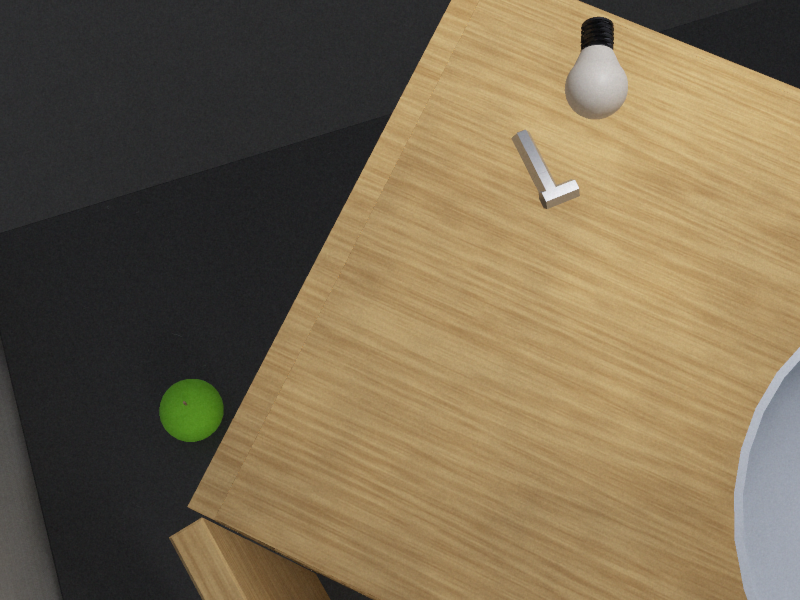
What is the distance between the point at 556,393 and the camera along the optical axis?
38.6 cm

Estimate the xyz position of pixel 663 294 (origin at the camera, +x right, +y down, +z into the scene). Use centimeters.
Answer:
(10.6, -0.2, 39.9)

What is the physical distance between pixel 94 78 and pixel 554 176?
77.75 inches

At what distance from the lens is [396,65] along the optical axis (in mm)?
2211

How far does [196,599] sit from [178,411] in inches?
7.24

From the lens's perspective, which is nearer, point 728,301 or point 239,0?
point 728,301

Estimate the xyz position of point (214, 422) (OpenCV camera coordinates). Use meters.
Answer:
(-0.182, 0.120, 0.973)

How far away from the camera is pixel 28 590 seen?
35.39 inches

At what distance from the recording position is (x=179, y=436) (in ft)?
3.181

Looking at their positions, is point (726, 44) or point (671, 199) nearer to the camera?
point (671, 199)

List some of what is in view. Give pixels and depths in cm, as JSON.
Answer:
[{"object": "hex key", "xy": [542, 173], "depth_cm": 40.6}]

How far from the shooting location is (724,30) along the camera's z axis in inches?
45.65

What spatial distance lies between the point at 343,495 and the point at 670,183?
18.6 cm

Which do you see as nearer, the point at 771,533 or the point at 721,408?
the point at 771,533

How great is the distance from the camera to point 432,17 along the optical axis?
224.9 centimetres

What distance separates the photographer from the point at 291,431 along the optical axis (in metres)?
0.380

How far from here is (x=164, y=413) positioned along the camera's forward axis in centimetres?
96.7

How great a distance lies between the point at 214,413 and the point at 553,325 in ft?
2.080
